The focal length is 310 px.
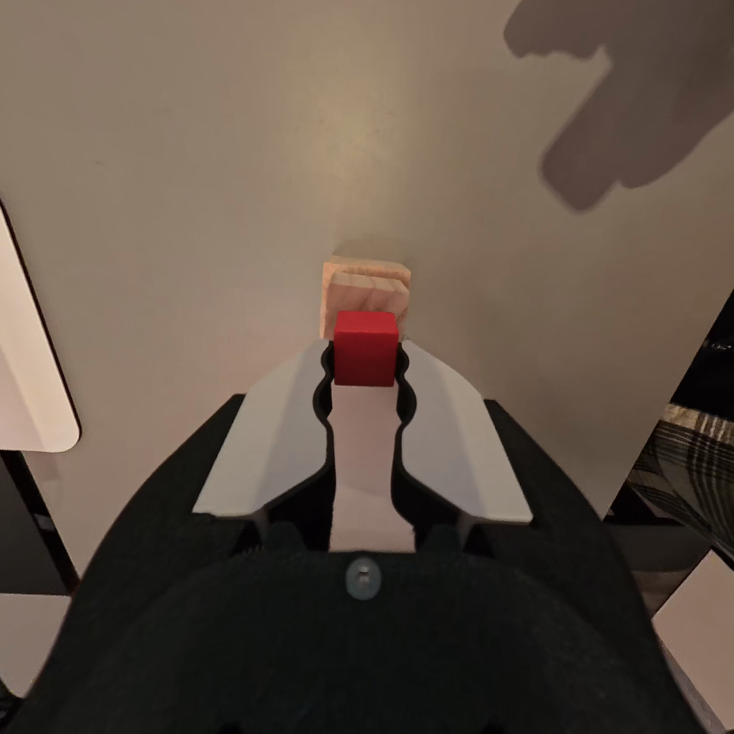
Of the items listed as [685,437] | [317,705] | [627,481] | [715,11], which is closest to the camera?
[317,705]

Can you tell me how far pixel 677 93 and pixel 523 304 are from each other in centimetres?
14.2

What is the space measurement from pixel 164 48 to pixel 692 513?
60.6cm

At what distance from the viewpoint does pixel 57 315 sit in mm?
233

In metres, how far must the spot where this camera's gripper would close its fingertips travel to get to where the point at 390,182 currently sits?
0.125

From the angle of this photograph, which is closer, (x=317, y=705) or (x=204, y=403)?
(x=317, y=705)

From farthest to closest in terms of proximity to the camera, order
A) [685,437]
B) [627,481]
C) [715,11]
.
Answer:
[627,481], [685,437], [715,11]

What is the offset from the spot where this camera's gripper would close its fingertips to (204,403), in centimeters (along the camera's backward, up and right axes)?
(-12.2, -4.1, -14.0)

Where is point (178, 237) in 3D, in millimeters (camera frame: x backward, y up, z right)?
(-212, 89, -130)

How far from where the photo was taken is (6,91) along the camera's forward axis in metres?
0.178

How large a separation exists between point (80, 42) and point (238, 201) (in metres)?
0.107

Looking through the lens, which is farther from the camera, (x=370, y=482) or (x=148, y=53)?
(x=370, y=482)

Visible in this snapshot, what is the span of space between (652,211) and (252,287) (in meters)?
0.283

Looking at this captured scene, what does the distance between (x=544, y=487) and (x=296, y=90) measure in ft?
0.770

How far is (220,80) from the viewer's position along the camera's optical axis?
178 mm

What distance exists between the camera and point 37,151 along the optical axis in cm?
19.1

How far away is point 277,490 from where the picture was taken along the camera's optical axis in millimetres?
66

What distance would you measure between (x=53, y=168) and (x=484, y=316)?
0.305 meters

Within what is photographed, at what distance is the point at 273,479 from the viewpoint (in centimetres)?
6.8

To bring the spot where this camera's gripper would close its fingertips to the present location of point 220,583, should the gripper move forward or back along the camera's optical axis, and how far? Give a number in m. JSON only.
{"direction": "back", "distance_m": 0.095}

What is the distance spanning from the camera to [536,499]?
0.066 m

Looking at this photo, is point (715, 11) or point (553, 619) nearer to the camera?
point (553, 619)

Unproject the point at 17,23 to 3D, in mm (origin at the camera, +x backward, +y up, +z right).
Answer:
(-167, 186, -189)

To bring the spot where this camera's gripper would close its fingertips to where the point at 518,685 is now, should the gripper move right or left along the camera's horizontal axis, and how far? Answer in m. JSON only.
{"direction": "right", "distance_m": 0.020}

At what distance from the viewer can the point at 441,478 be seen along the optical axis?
0.230 feet

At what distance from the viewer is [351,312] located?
5.31 inches

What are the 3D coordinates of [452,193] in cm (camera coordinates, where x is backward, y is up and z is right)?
(-20.4, 11.5, 5.7)
